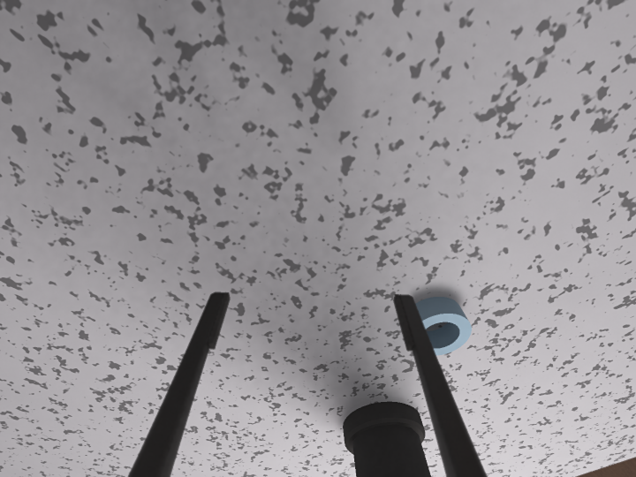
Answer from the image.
Judging from the image, how far is the point at (586, 161) from the point at (178, 407)?
A: 16.6 centimeters B: 26.0 centimeters
Answer:
B
The point at (531, 248): how much farther than the point at (148, 199)?
A: 13.6 centimeters B: 6.9 centimeters C: 3.5 centimeters D: 1.8 centimeters
Answer:
C
what is distance between the point at (335, 186) and the point at (531, 248)
A: 27.6 centimeters B: 15.9 centimeters
Answer:
B
